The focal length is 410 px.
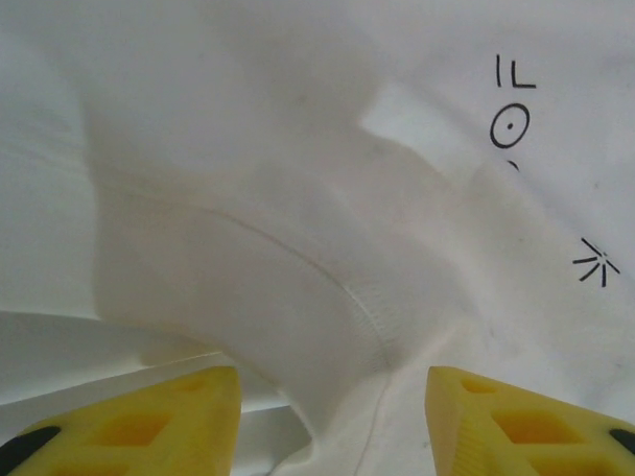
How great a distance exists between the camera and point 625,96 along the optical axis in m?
0.146

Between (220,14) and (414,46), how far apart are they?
54 mm

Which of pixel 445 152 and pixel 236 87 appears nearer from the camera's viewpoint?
pixel 236 87

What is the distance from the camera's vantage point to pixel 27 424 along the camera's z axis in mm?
95

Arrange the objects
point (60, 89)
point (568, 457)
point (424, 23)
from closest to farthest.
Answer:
point (568, 457), point (60, 89), point (424, 23)

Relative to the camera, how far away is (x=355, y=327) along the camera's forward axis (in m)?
0.115

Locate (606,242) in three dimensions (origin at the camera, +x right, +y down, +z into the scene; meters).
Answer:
(0.109, 0.002, 0.151)

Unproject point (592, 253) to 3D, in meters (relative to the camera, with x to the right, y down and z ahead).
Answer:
(0.099, 0.005, 0.144)

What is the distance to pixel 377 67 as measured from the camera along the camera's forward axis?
0.370ft

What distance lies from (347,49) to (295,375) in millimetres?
89

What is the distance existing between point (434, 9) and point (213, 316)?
10.6cm

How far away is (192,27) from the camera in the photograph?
9.6 centimetres

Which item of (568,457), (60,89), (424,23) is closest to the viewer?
(568,457)

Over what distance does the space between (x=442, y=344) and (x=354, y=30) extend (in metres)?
0.095

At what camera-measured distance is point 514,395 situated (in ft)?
0.242

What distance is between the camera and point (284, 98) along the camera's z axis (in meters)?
0.105

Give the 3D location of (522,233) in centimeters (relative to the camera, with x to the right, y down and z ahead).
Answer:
(6.8, -0.2, 13.3)

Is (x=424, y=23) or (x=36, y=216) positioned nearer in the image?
(x=36, y=216)

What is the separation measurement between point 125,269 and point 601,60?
167 mm

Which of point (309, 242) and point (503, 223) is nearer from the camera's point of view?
point (309, 242)

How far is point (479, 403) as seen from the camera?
0.071 meters

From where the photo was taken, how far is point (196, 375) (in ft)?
0.278

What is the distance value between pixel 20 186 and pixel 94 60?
0.105ft
